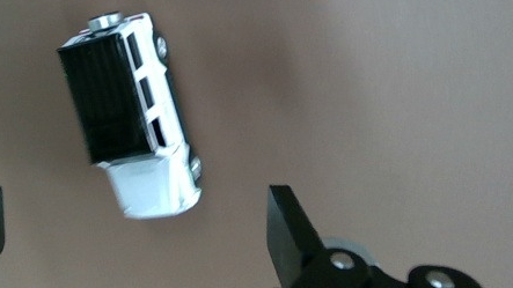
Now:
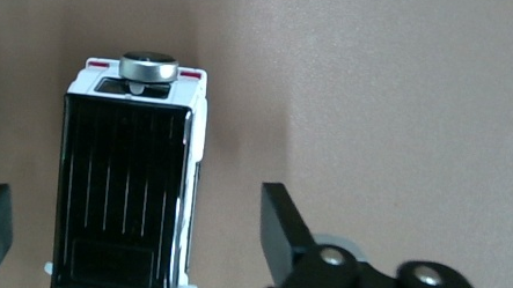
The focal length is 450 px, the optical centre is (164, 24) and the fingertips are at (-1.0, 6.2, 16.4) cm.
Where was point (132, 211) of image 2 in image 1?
[112, 102]
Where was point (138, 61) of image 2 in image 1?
[97, 19]
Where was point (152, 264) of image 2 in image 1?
[132, 129]
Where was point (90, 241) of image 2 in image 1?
[98, 127]
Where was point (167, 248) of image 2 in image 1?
[137, 117]
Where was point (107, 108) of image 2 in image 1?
[76, 49]
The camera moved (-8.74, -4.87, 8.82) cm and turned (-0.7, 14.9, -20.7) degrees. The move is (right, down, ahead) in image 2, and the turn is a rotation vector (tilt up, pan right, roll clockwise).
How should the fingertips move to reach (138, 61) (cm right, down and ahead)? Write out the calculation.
Same point in image 1: (97, 19)
Lens distortion: small
Corrected for the turn = (97, 19) rotated by (0.7, -14.9, 20.7) degrees = (-20, -34)
Disparity in x = -20 − 138 = -158 px
Pixels from centre = -20 − 164 = -184 px
Depth = (focal length × move right − pixels from centre × move ahead) / disparity = (450 × (-8.74) − (-184) × 8.82) / (-158) = (-3933 − (-1622.88)) / (-158) = -2310.12 / (-158) = 14.6 cm
Right of the camera = (x − centre x) × depth / focal length = (138 − 164) × 14.6 / 450 = -0.8 cm
Down from the camera = (y − centre y) × depth / focal length = (61 − 24) × 14.6 / 450 = 1.2 cm
From the fingertips = (right, down, depth) − fingertips = (-0.8, 1.2, 14.6) − (-1.0, 6.2, 16.4) = (0.2, -5.0, -1.8) cm
Between the fingers? no
